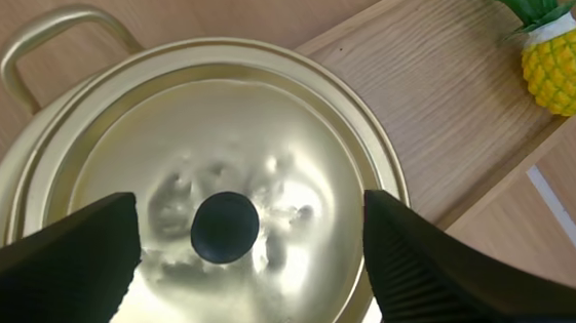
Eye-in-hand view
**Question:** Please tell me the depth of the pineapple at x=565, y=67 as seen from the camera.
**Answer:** The camera is 27.5 centimetres from the pineapple at x=565, y=67.

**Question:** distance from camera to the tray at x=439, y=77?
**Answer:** About 30.0 centimetres.

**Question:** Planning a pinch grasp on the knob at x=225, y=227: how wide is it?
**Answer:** It's about 2.7 centimetres across.

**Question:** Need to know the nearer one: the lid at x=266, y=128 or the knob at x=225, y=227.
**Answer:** I'd say the knob.

